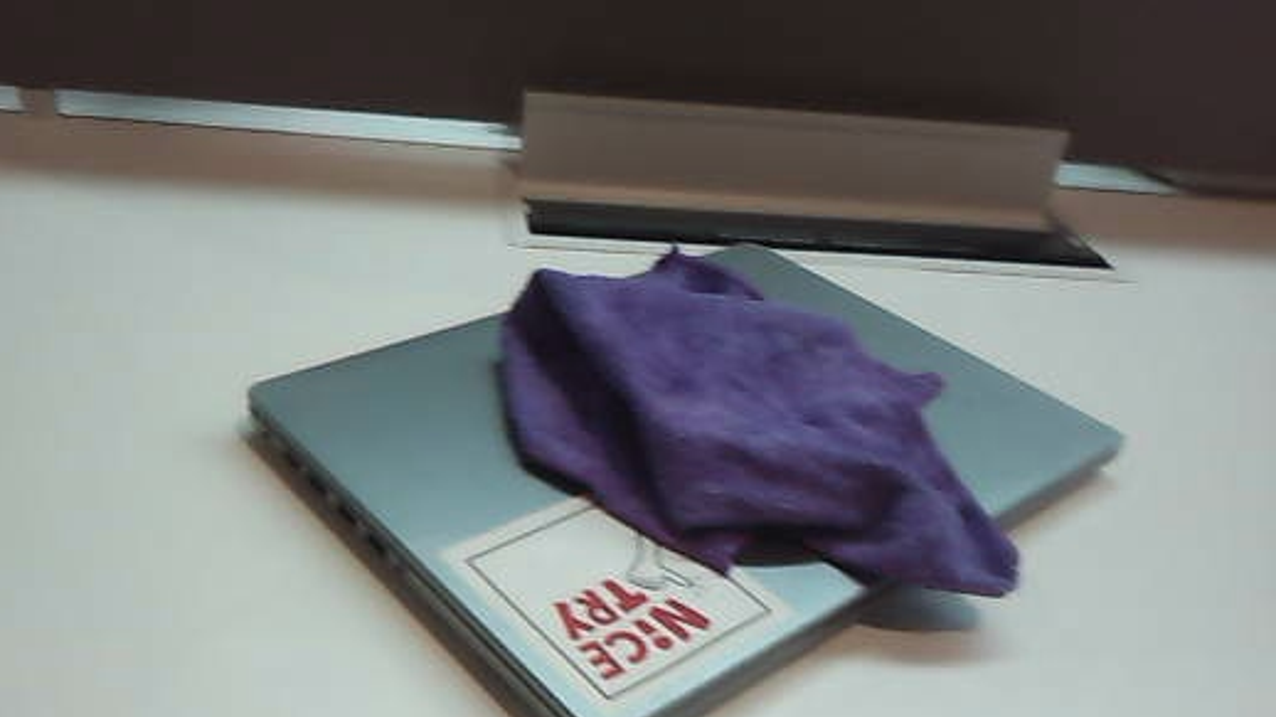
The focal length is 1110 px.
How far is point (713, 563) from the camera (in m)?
0.401
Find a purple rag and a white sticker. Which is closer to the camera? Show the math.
Purple rag: at (720, 415), depth ~ 42.5 cm
White sticker: at (621, 607), depth ~ 38.1 cm
Comparison: 38.1 < 42.5
Closer: white sticker
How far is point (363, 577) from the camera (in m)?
0.410
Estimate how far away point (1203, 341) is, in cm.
64.2
